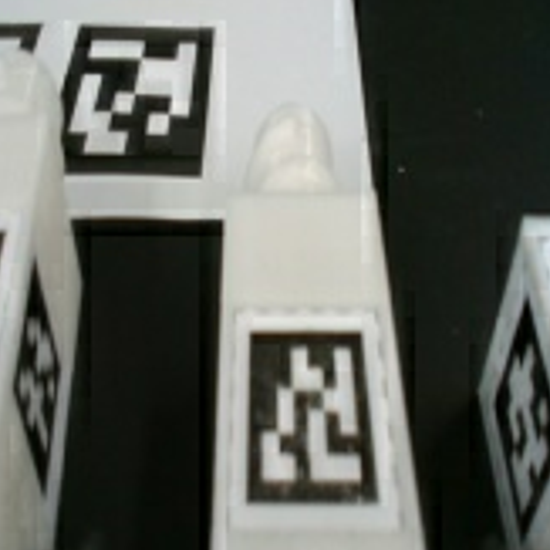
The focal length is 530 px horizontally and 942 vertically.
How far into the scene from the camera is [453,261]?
145 mm

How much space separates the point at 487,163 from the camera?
6.39 inches

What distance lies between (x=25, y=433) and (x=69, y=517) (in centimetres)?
1.9

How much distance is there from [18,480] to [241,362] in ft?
0.136

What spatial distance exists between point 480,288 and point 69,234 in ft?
0.342

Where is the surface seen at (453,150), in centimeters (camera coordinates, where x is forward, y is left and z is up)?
(16.5, -5.4, 2.1)

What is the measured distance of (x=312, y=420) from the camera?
8.4cm

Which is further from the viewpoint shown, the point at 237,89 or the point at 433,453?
the point at 237,89

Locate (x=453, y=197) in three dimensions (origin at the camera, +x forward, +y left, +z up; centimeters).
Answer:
(15.6, -5.1, 1.2)

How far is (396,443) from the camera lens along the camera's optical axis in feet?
0.270

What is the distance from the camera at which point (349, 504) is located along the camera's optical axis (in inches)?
3.05

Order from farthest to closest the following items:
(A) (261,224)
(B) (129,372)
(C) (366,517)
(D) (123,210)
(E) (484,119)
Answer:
(E) (484,119) > (D) (123,210) > (B) (129,372) > (A) (261,224) > (C) (366,517)

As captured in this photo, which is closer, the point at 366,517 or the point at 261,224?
the point at 366,517

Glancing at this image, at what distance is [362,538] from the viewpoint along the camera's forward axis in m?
0.075

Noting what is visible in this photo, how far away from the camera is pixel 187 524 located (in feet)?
0.360

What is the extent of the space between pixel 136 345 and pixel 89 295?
0.67 inches

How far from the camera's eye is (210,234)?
0.482 ft

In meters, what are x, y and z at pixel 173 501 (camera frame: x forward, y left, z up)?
(0.112, 0.022, -0.027)

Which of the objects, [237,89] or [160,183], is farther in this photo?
[237,89]

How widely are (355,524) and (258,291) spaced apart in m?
0.031

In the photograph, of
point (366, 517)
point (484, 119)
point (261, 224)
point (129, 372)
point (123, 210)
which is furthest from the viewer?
point (484, 119)

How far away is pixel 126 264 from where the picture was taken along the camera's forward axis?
14.1 centimetres

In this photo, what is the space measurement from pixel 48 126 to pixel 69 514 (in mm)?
49
